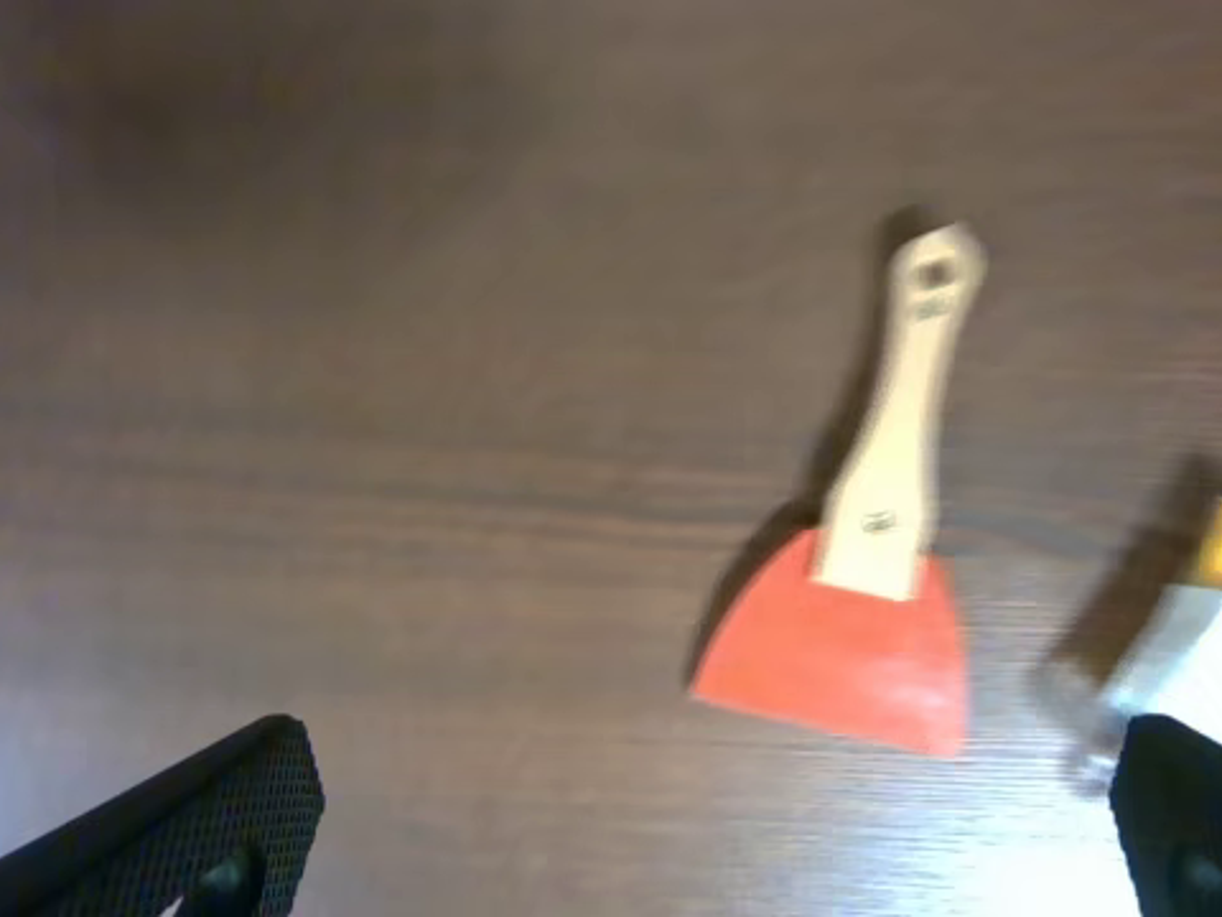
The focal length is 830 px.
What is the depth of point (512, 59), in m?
0.31
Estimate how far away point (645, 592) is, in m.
0.30
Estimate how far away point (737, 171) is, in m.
0.30
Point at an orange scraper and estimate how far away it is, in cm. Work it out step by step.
Pixel: (831, 653)
Edges: (824, 730), (938, 231)
Size in the image = sqrt((938 - 824)^2 + (730 - 231)^2) = 512 px
Physical size: about 18.1 cm
Distance from the camera = focal length * physical size / size in the image = 830 * 18.1 / 512 = 29.3 cm
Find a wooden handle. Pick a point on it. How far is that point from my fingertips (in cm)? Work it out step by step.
Where the fingertips would meet: pixel (701, 759), depth: about 9.5 cm
Wooden handle: pixel (882, 497), depth: about 28.6 cm
Forward = object depth - fingertip depth = 28.6 - 9.5 = 19.1 cm
Right of the fingertips: about 6.2 cm
Down from the fingertips: about -2.0 cm
Distance = sqrt(forward^2 + right^2 + down^2) = sqrt(19.1^2 + 6.2^2 + (-2.0)^2) = 20.2 cm
